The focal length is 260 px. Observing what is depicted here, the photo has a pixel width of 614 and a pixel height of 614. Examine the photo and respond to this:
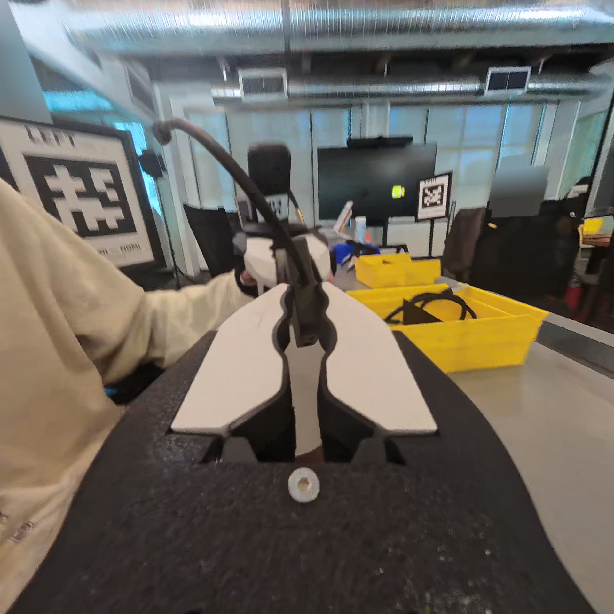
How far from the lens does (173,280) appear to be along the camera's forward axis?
437.8cm

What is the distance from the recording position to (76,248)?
1.158 ft

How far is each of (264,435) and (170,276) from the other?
500.6cm

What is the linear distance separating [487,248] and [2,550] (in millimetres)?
2062

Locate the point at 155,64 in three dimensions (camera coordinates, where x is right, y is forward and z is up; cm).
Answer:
(-224.1, 382.1, 359.3)

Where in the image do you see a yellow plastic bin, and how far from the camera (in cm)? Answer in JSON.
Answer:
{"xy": [465, 342], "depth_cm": 42.0}

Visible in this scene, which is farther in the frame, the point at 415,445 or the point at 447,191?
the point at 447,191

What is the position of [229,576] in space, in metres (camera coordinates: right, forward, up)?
(-0.012, 0.039, -0.041)

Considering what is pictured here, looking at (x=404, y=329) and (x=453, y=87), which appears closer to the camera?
(x=404, y=329)

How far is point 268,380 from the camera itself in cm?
7.5

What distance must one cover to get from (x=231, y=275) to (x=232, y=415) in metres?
0.376

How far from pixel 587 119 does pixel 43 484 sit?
7631 mm

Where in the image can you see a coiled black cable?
(432,299)

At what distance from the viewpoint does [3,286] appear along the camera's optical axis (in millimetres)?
260

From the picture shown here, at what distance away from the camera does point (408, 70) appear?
415.5 centimetres

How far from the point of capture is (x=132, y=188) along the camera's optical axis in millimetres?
597

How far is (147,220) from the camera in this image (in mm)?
634

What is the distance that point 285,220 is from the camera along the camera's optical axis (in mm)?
317

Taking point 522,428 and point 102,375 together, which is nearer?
point 522,428
